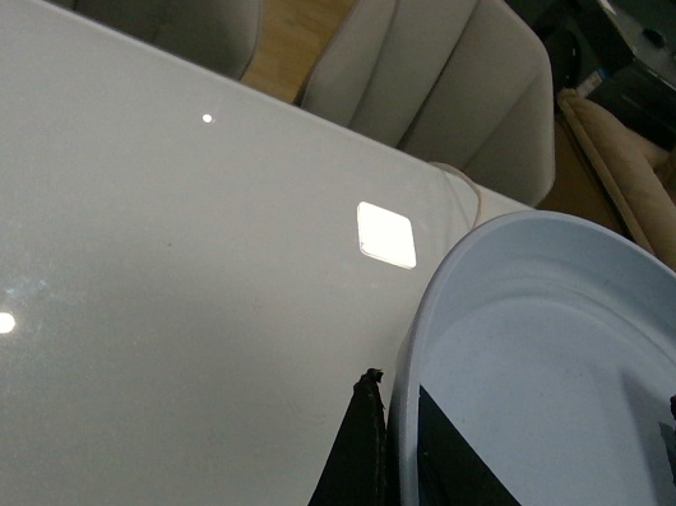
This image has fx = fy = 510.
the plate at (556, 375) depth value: 15.2 cm
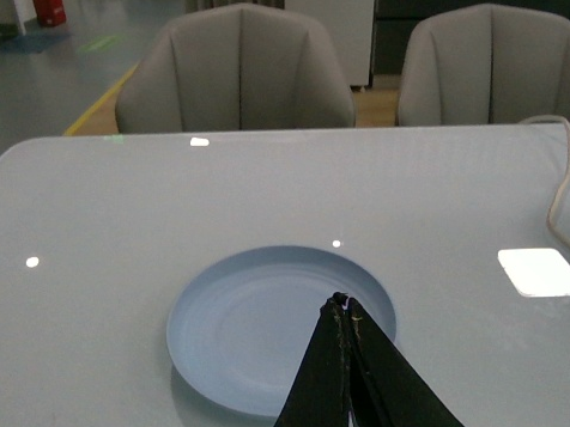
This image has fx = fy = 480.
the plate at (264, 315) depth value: 45.1 cm
